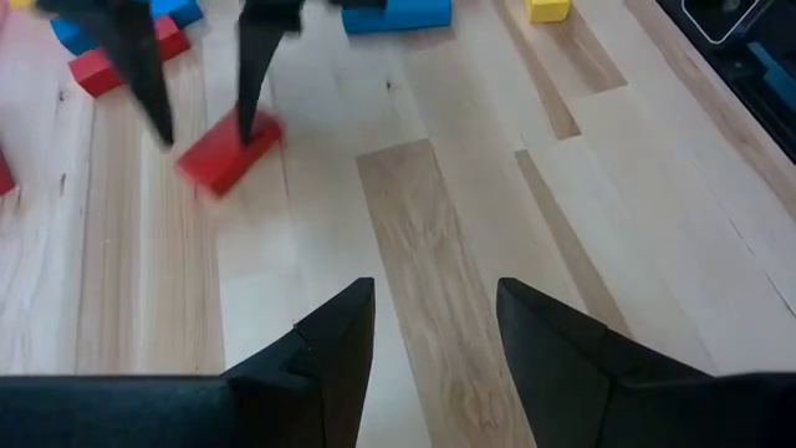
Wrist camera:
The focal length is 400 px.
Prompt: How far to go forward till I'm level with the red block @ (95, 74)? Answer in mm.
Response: 191

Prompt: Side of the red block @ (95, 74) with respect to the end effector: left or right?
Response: left

